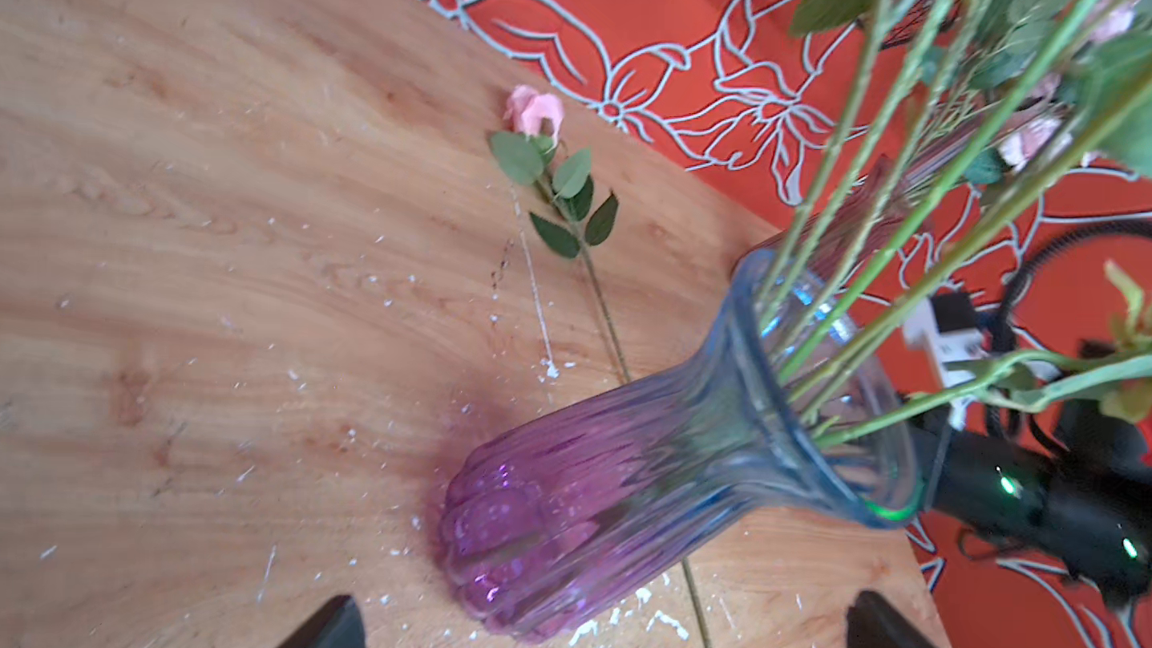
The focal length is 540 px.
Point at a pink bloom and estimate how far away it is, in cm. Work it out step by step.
Position in the image: (533, 108)
Endpoints: (506, 104), (561, 122)
Apparent span = √((561 - 506)² + (122 - 104)²) = 58 px
Real span ≈ 5.4 cm
Distance from the camera = focal length · real span / apparent span = 540 · 5.4 / 58 = 50.3 cm
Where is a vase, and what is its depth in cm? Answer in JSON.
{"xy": [597, 493], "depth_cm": 23.2}
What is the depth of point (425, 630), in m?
0.273
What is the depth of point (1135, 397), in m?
0.216
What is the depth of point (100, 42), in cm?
30.5
